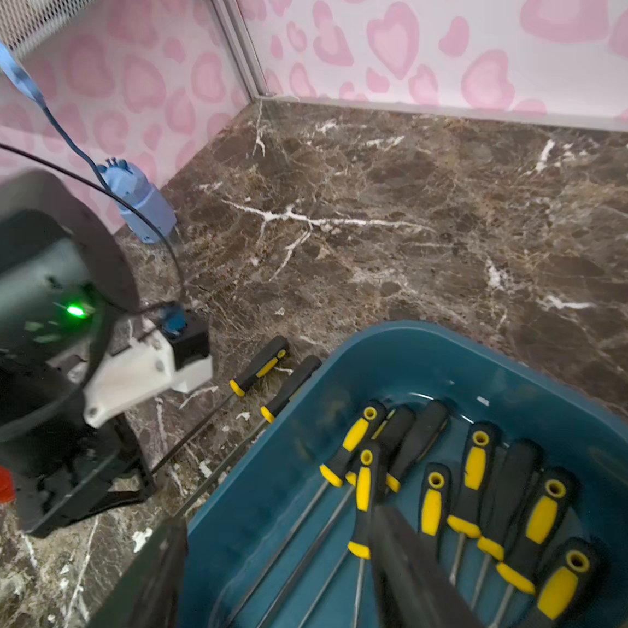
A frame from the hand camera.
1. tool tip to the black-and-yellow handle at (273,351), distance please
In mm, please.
About 225 mm
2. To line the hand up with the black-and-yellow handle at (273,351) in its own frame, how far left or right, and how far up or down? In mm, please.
Left: 2 mm, then down: 70 mm
